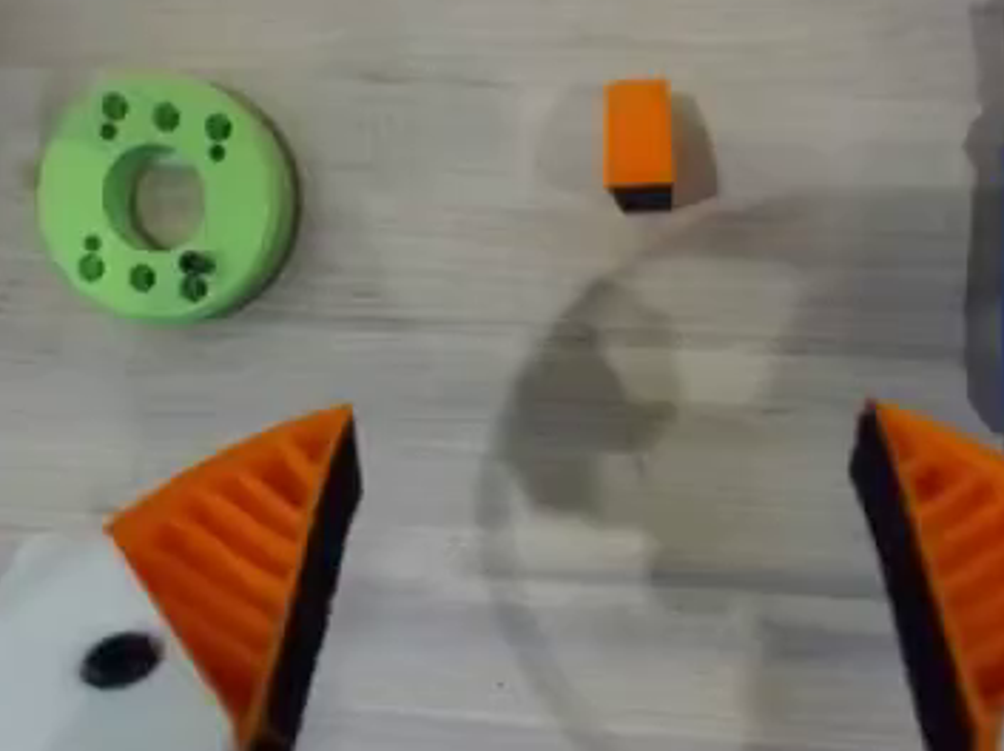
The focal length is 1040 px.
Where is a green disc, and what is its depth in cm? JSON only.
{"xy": [146, 118], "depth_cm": 36.6}
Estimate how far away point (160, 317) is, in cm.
37.4
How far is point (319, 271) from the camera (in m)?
0.387
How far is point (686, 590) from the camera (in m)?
0.386
